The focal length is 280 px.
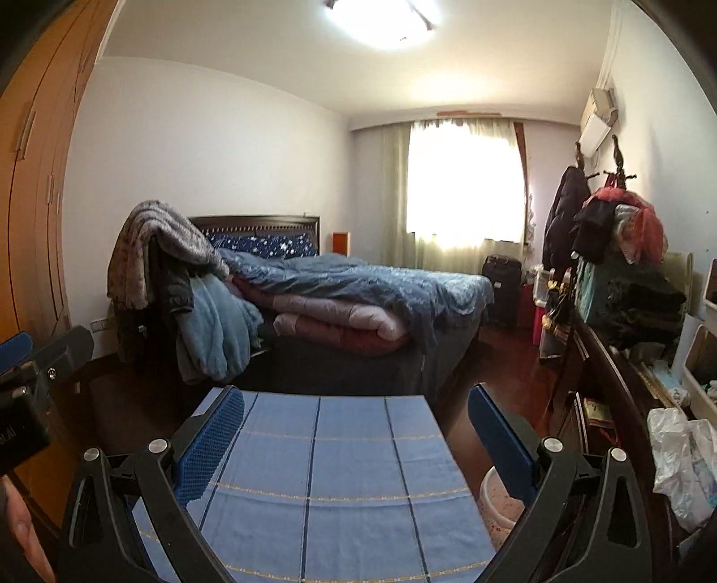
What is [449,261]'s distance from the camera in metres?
3.191

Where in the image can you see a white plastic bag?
[682,467]

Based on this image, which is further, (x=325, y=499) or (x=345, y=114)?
(x=345, y=114)

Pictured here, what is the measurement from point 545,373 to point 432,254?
203.0cm

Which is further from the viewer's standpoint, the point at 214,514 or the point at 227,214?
the point at 227,214

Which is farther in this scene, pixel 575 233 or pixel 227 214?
pixel 227 214

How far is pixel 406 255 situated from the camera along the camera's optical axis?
3.482 metres

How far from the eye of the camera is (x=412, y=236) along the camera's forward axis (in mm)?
3388

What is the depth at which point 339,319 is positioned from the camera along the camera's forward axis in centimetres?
93.7

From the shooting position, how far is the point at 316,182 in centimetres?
320.1

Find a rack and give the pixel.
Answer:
[618, 154]

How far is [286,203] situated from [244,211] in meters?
0.578

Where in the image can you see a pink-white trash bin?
(495,497)

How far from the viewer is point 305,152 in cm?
296.1

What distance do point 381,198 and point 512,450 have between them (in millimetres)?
3807

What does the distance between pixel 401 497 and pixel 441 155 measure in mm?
3549

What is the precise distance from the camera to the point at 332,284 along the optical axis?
3.264 feet

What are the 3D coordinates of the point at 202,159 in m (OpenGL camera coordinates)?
(-1.395, 1.358, -1.970)

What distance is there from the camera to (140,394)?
134.0cm

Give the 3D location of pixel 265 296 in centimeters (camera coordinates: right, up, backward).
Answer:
(-40.2, 5.1, -119.2)

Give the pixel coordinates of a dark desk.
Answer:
(628, 404)
